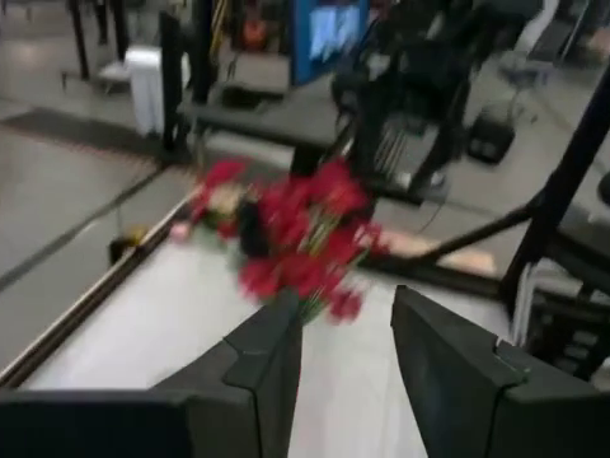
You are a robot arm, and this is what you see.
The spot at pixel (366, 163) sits 418 mm from the camera.
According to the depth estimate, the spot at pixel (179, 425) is 35 mm from the camera.
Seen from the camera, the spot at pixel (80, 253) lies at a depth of 2200 mm.
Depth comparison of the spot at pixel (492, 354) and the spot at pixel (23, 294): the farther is the spot at pixel (23, 294).
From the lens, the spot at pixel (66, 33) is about 5693 mm away.
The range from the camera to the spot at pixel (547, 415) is 47 mm.
